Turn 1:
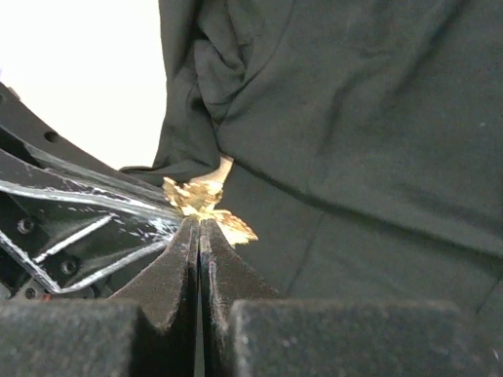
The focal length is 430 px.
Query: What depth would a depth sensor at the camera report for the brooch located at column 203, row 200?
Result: approx. 0.171 m
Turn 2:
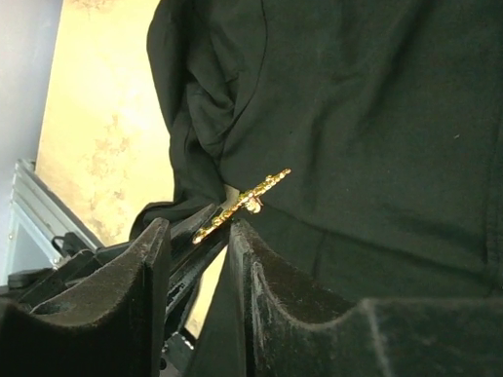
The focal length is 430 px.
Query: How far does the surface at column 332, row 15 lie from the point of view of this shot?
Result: approx. 0.321 m
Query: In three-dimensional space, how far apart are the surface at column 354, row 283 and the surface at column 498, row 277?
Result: approx. 0.109 m
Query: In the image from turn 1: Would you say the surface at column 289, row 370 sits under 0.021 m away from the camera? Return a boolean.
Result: false
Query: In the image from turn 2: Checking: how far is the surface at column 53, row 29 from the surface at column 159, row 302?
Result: approx. 0.639 m
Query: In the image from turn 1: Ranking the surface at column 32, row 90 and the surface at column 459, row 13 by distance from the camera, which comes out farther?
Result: the surface at column 32, row 90
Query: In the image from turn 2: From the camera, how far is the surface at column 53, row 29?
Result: approx. 0.615 m
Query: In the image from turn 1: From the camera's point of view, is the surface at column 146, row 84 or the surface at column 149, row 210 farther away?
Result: the surface at column 146, row 84
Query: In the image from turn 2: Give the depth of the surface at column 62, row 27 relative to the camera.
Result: approx. 0.574 m
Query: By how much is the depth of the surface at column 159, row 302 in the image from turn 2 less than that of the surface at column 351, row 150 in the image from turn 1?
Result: 0.201 m
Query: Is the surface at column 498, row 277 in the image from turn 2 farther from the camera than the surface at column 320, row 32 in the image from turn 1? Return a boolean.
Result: false
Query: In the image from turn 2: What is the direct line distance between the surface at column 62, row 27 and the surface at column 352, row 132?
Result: approx. 0.469 m
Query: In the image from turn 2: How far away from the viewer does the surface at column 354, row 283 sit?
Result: approx. 0.336 m
